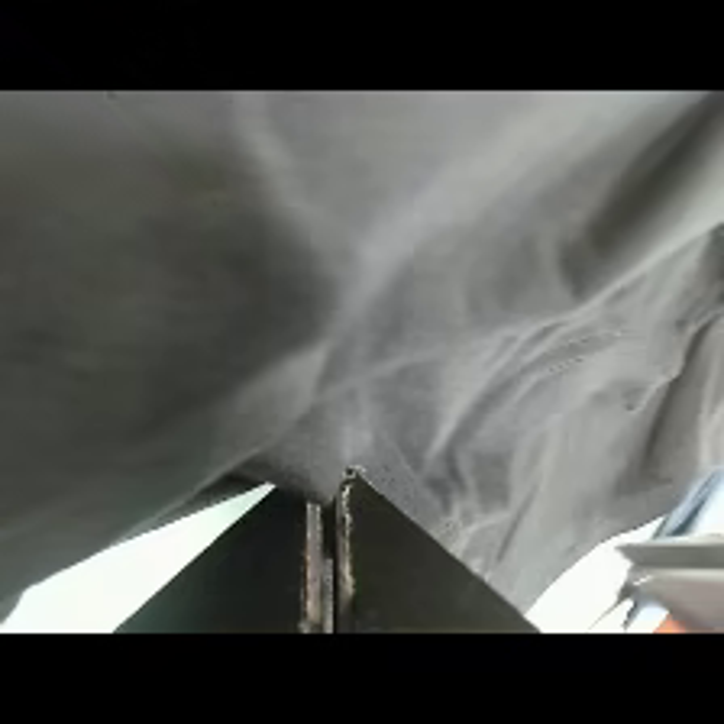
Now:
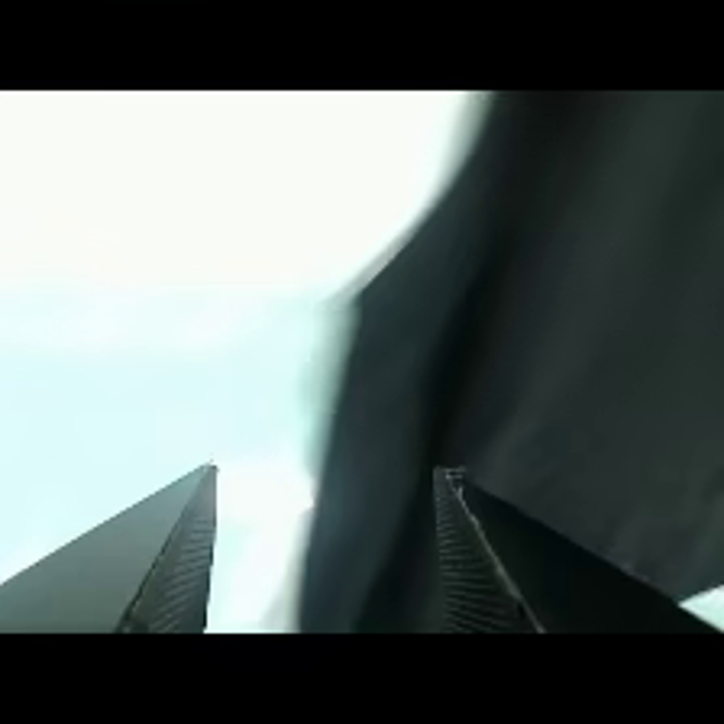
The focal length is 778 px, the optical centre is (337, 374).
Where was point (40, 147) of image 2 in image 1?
out of view
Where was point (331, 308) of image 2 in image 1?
out of view
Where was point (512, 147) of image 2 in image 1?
out of view
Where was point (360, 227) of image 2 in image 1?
out of view
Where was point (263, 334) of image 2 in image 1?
out of view
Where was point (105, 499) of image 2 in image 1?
out of view
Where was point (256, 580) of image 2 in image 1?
out of view
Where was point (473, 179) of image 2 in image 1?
out of view
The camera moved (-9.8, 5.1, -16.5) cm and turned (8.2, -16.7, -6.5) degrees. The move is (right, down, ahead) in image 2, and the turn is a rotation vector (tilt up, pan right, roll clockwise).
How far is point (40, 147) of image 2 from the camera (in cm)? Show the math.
Match in image 1: out of view, so can't triangulate
Depth by eye ~ 20.7 cm
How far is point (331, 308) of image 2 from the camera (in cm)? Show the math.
Match in image 1: out of view, so can't triangulate
Depth by eye ~ 27.0 cm
